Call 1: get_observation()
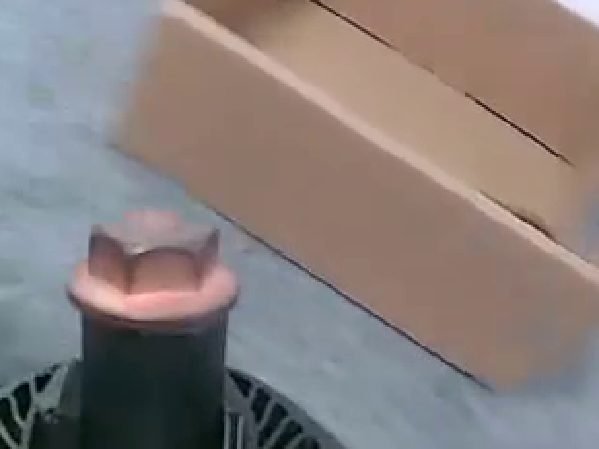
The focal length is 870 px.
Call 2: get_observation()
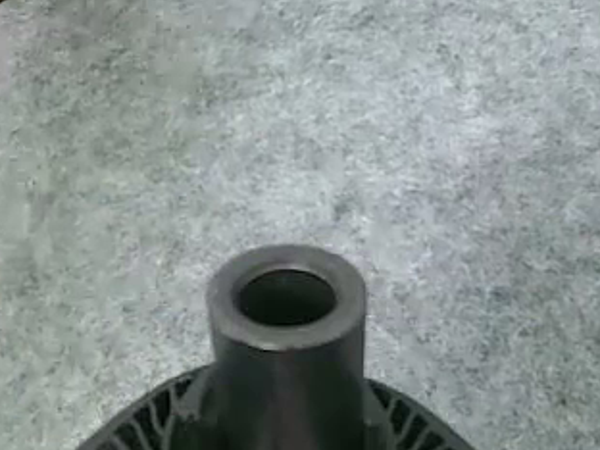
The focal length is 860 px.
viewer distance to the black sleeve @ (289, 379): 0.099 meters.
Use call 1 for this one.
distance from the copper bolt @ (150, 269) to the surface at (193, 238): 0.007 meters.
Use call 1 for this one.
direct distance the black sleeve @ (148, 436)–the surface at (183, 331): 0.014 meters.
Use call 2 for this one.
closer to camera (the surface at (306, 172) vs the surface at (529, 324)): The surface at (529, 324).
